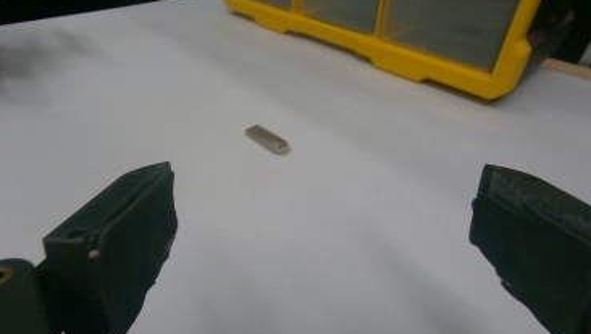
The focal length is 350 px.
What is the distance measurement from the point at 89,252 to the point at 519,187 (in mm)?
88

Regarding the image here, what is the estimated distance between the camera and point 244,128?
10.69 inches

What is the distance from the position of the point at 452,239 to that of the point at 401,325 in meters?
0.062

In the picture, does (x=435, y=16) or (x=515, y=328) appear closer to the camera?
(x=515, y=328)

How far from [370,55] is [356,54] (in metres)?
0.033

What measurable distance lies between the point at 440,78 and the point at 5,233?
1.120 ft

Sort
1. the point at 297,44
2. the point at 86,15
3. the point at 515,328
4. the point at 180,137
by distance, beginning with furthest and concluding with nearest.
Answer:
the point at 86,15, the point at 297,44, the point at 180,137, the point at 515,328

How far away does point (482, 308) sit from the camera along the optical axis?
161 millimetres

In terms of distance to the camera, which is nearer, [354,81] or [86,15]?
[354,81]

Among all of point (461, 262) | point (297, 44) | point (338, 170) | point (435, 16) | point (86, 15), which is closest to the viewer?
point (461, 262)

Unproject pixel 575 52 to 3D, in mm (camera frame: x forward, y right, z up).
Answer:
(1347, 1065, 437)

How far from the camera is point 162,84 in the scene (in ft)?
1.063

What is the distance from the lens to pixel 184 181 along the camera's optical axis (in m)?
0.222

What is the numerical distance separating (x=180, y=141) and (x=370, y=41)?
0.731 feet

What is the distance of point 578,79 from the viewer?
0.357m

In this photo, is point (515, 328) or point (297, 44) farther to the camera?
point (297, 44)

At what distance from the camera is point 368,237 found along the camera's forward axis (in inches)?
7.53

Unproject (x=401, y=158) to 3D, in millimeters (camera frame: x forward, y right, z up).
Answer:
(247, 74, 6)

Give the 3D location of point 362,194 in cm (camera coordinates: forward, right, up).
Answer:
(21.7, 4.1, -1.7)

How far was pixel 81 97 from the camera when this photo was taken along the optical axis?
0.991ft

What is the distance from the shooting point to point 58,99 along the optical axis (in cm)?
29.9

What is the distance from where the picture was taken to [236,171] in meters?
0.230

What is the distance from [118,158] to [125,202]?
0.188 m
